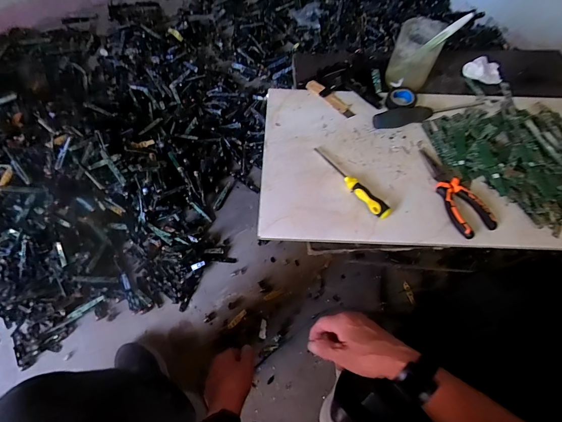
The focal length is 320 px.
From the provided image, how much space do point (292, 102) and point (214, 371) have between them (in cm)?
46.4

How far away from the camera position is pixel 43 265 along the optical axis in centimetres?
80.6

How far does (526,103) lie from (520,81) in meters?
0.154

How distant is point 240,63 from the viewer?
1.165 m

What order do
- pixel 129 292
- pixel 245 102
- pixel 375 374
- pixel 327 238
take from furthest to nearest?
pixel 245 102 > pixel 129 292 > pixel 327 238 > pixel 375 374

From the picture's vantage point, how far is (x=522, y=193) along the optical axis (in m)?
0.478

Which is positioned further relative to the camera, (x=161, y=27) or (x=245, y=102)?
(x=161, y=27)

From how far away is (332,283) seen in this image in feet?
2.811

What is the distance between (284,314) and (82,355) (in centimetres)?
50.7

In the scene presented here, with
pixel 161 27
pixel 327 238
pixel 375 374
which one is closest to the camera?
pixel 375 374

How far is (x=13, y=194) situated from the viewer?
80.2 cm

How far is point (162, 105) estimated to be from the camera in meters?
1.061

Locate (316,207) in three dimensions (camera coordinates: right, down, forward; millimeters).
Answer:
(55, -5, 496)

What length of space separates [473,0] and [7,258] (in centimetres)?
162.1

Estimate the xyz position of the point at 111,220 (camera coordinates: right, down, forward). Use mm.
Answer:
(-464, 26, 874)

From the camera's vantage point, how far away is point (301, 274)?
2.882ft

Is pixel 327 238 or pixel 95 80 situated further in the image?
pixel 95 80

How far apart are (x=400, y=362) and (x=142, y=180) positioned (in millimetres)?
771

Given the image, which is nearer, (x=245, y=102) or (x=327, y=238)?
(x=327, y=238)

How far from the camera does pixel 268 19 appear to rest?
1249 millimetres

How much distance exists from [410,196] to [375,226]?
0.262 ft

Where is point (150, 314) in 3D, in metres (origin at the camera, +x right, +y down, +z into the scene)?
(-0.339, 0.267, 0.826)

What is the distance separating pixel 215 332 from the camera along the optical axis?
80.9 centimetres
